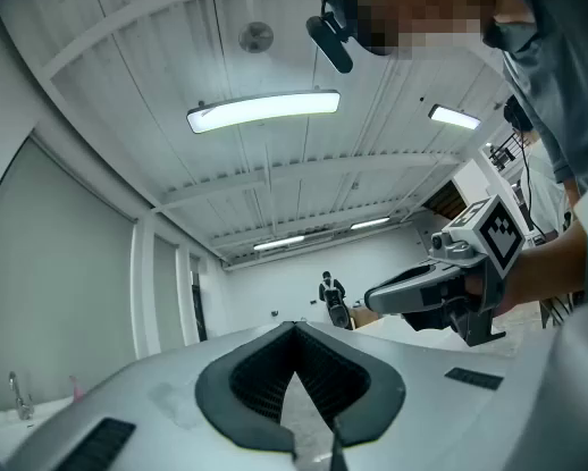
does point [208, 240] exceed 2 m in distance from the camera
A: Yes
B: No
A
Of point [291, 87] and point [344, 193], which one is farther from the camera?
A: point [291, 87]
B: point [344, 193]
B
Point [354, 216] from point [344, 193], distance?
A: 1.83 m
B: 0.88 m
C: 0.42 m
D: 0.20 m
B
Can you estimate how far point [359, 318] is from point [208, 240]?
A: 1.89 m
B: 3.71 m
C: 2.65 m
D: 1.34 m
B
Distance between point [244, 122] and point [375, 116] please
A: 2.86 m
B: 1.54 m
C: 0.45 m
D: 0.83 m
B
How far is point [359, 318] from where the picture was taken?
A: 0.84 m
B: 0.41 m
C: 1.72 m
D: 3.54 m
D
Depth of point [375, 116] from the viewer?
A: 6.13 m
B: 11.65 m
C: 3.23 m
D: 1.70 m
D
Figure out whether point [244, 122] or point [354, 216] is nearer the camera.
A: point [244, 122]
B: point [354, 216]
A
